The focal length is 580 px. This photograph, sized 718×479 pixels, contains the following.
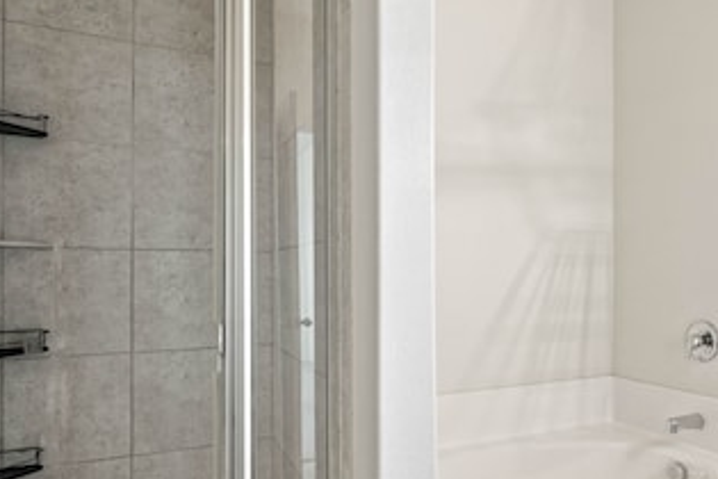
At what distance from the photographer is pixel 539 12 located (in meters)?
2.43

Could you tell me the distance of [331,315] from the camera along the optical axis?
1.42 meters

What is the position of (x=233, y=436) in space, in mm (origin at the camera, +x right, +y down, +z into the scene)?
(-263, 440, 1327)

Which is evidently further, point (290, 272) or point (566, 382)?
point (566, 382)

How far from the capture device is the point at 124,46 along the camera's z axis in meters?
2.14

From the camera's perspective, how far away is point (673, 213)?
7.19 ft

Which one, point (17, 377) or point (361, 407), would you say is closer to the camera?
point (361, 407)

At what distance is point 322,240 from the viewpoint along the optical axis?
1444mm

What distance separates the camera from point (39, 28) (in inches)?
81.3

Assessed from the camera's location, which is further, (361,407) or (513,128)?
(513,128)

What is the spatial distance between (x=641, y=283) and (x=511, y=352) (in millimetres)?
645

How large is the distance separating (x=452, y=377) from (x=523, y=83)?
125 centimetres

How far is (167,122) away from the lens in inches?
84.0

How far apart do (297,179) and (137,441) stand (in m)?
1.20

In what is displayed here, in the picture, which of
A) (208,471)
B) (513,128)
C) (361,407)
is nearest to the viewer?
(361,407)

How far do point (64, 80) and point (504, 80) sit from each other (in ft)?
5.07

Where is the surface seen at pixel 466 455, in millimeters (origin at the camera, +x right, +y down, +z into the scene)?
(411, 815, 2102)

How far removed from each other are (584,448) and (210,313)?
58.3 inches

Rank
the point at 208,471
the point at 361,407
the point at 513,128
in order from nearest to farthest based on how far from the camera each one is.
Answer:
the point at 361,407 → the point at 208,471 → the point at 513,128

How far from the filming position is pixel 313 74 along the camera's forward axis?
1473 mm

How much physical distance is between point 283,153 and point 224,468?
0.72m

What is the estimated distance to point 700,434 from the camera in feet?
6.48

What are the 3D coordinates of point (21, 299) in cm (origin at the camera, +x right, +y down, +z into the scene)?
(-101, 20, 202)
